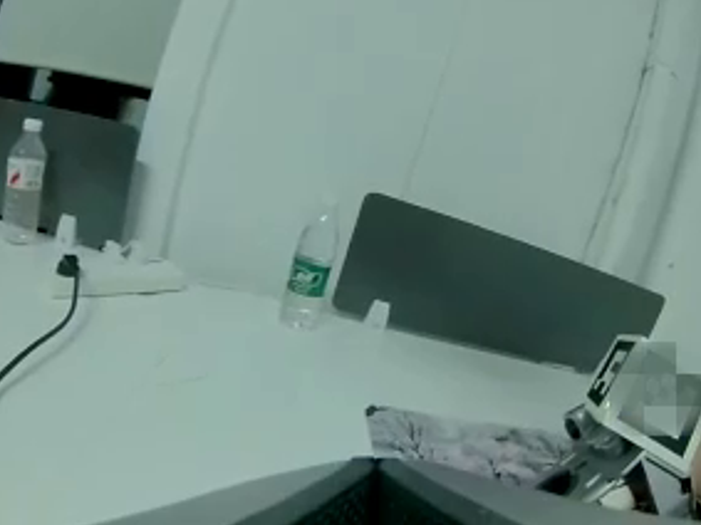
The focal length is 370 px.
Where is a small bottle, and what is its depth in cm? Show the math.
Location: (318, 246)
Opposite edges: (297, 325), (328, 202)
Size in pixels = √((328 - 297)² + (325 - 202)²) = 127 px
True size ≈ 20.6 cm
Distance = focal length × true size / size in pixels = 370 × 20.6 / 127 = 60.0 cm
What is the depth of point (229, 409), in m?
0.36
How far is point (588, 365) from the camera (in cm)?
83.1
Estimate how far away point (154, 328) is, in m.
0.46
